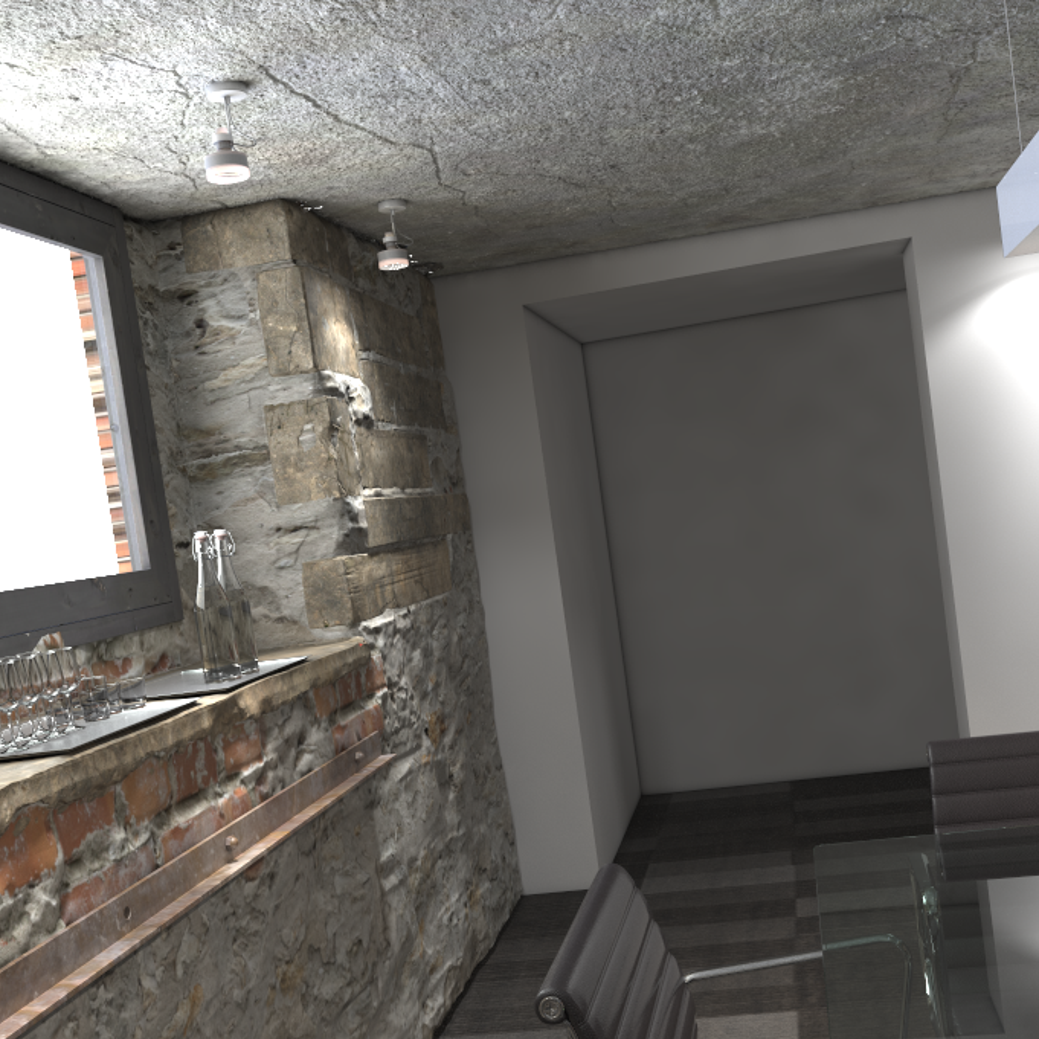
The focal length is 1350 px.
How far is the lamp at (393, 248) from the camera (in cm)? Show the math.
Edge pixels: (391, 198), (395, 271)
Real span: about 18.4 cm
Span in pixels = sqrt((395 - 391)^2 + (271 - 198)^2) = 73 px
Distance = focal length * real span / span in pixels = 1350 * 18.4 / 73 = 340.3 cm
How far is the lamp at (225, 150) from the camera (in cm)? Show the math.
Edge pixels: (225, 79), (227, 185)
Real span: about 18.8 cm
Span in pixels = sqrt((227 - 225)^2 + (185 - 79)^2) = 106 px
Distance = focal length * real span / span in pixels = 1350 * 18.8 / 106 = 239.4 cm
